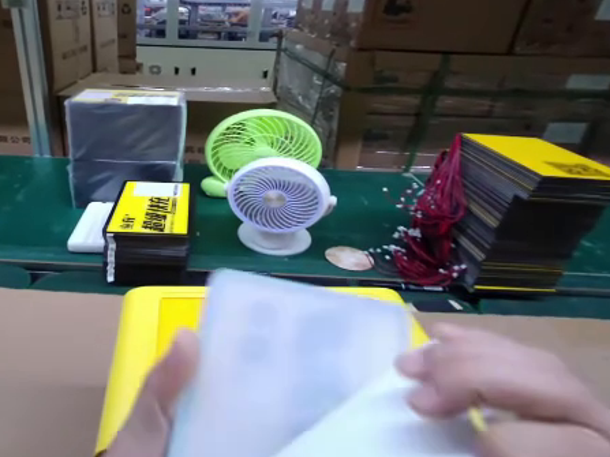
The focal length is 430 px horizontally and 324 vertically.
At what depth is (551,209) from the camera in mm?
624

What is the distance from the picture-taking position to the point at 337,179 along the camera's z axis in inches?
39.60

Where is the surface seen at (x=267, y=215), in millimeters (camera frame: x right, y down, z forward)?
(-55, -26, 665)

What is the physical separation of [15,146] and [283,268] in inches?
32.93

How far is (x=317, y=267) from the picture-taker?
0.713 meters

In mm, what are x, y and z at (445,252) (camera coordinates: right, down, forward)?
(199, 35, 750)

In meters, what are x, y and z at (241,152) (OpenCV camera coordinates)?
(-0.115, -0.187, 0.808)

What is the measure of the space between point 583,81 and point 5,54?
4.585 feet

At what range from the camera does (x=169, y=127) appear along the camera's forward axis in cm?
66.0

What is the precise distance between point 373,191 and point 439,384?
816 millimetres

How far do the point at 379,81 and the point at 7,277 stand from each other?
92.7cm

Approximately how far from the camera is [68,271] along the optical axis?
2.047ft

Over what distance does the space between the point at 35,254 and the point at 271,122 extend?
499mm

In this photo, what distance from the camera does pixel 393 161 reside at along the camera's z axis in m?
1.194

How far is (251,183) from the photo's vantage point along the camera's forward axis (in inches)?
25.27

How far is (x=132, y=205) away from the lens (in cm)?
59.8

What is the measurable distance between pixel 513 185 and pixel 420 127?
0.599 meters

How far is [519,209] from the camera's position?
24.33 inches
